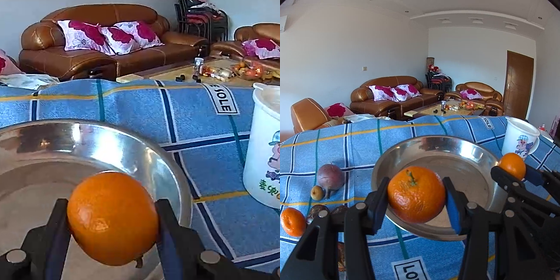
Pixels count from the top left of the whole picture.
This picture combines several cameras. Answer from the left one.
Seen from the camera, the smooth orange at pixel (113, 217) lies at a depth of 9.4 cm.
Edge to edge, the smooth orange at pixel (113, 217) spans 3.4 cm.
